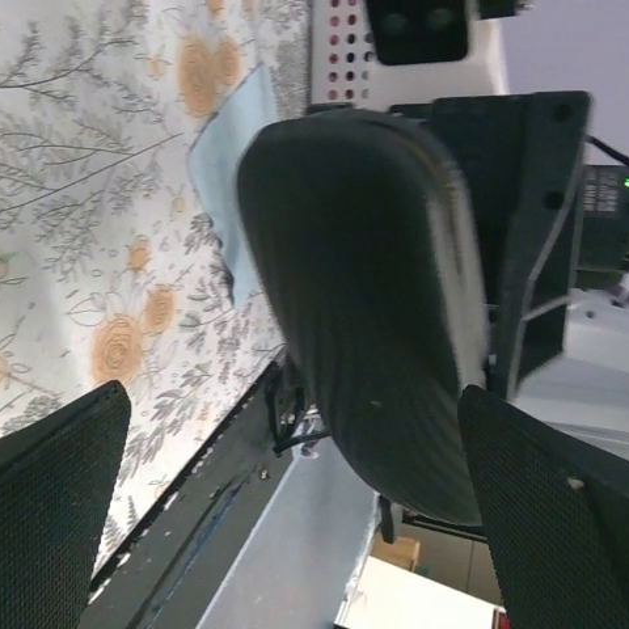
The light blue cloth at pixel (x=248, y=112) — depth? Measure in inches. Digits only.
15.9
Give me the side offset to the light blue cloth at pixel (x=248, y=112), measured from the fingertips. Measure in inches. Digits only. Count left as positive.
+1.5
